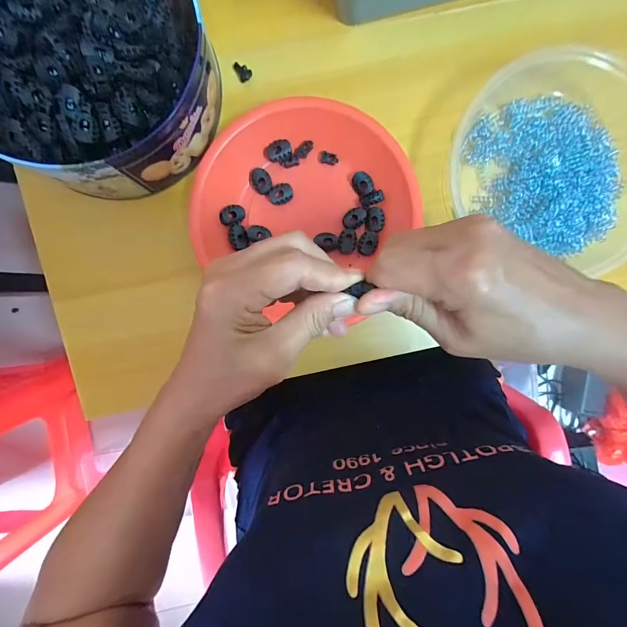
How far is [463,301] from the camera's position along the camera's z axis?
0.543ft

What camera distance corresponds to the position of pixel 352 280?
0.20 metres

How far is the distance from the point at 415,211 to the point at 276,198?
4.92 inches

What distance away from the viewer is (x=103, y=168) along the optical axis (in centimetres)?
25.2

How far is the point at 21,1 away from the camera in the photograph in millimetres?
257

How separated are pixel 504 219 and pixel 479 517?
0.844 feet

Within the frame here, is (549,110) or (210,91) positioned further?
(549,110)

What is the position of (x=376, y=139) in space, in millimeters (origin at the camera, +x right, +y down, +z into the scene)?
(54, -151, 295)

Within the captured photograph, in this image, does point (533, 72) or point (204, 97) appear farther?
point (533, 72)

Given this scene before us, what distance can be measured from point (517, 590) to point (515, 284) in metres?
0.14

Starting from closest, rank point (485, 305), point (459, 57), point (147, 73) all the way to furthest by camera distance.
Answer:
point (485, 305), point (147, 73), point (459, 57)

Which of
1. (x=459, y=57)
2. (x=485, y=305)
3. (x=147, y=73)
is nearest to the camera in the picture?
(x=485, y=305)

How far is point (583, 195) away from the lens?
30.5cm

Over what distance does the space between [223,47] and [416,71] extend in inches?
6.89

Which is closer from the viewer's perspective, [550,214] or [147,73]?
[147,73]

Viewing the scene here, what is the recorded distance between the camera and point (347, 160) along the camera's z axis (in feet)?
1.01

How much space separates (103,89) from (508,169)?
341 mm

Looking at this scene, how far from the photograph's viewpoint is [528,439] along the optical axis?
40.2cm

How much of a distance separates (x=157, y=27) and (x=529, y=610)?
0.42 meters

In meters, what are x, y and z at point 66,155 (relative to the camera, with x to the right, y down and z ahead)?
(-0.189, -0.121, 0.260)

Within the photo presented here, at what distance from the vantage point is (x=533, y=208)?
0.31 meters

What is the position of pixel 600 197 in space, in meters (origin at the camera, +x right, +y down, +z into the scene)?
(0.256, -0.103, 0.304)

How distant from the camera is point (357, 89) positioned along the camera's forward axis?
316mm
